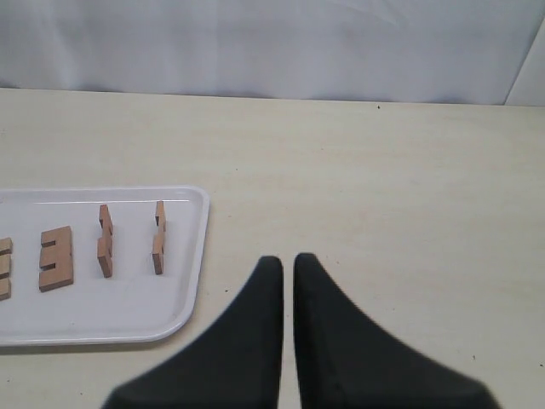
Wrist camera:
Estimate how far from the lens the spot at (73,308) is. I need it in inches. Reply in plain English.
It's about 13.5 in away.

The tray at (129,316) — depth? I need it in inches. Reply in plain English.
The tray at (129,316) sits about 13.3 in away.

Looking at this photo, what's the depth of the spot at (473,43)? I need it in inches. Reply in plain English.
Somewhere near 25.9 in.

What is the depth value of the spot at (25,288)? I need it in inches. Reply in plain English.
14.1 in from the camera.

